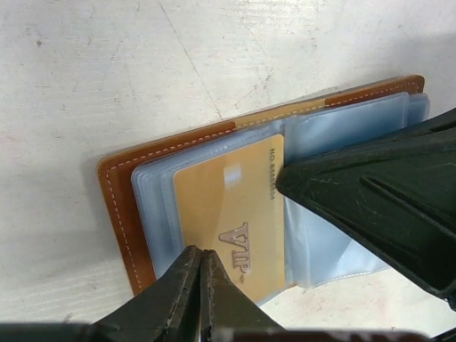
**Question:** To open up space between the gripper and the wallet, which way should the gripper move sideways?
A: right
B: left
**Answer:** A: right

**Question:** In the camera image, which side of the tan-gold credit card is the hand on: right or left?
A: left
B: right
**Answer:** A: left

